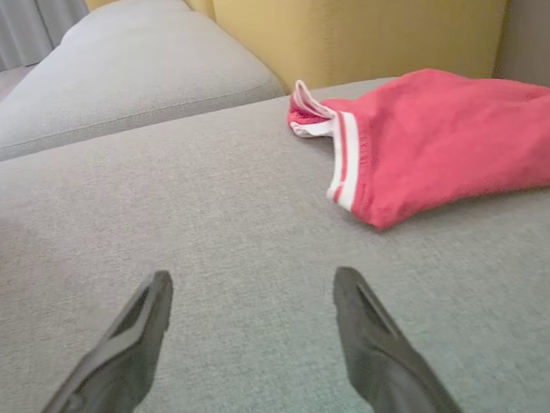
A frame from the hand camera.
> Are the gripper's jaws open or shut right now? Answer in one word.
Open
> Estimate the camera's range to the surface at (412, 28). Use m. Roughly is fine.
Its depth is about 0.62 metres.
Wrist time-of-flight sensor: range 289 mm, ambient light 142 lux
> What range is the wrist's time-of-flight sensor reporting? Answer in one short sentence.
The sensor reports a range of 289 mm.
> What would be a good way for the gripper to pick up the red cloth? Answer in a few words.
Pinch a raised fold and lift.
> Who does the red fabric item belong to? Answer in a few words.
Can't tell from the photo.
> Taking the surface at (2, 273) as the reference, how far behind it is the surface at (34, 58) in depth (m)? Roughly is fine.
The surface at (34, 58) is farther by 3.14 metres.
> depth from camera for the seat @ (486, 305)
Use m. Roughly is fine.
I'd estimate 0.19 metres.
